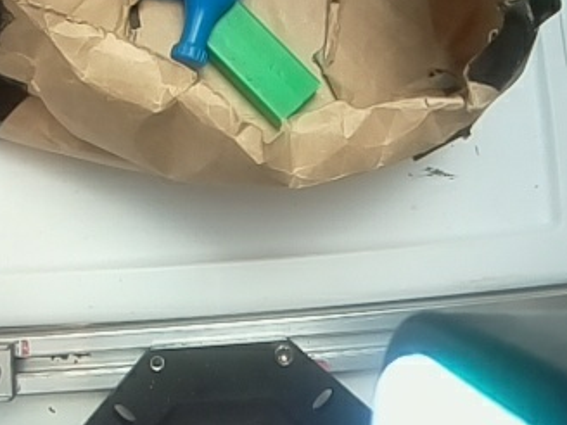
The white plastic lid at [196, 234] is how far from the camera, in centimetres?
The white plastic lid at [196, 234] is at a depth of 29.8cm.
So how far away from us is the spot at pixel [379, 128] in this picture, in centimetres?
The spot at pixel [379, 128] is at a depth of 20.8cm.
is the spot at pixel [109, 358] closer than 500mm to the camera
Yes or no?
Yes.
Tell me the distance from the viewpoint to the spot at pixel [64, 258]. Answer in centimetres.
The distance between the lens and the spot at pixel [64, 258] is 28.3cm.
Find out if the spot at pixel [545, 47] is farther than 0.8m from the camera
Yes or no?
No.
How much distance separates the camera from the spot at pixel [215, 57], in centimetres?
The distance between the lens and the spot at pixel [215, 57] is 28.1cm.
